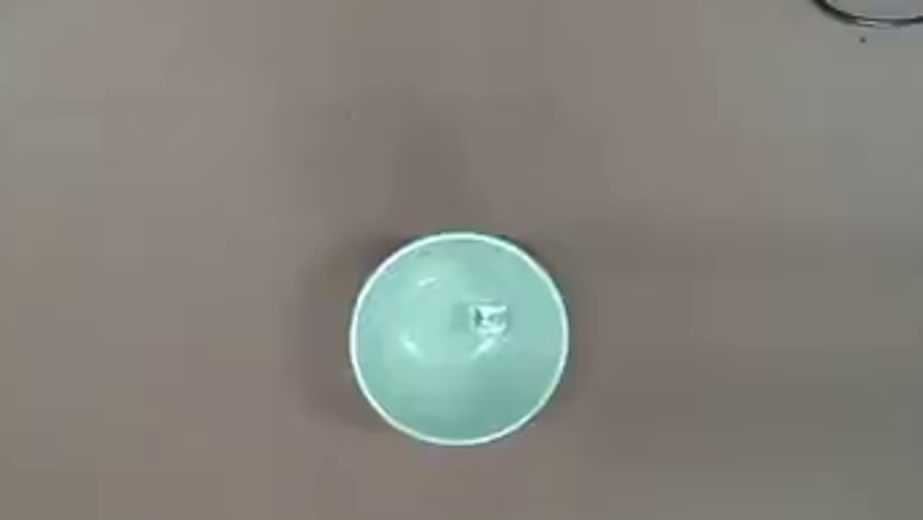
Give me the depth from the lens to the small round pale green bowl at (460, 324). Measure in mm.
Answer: 614
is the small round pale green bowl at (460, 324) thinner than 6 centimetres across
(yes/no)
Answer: no
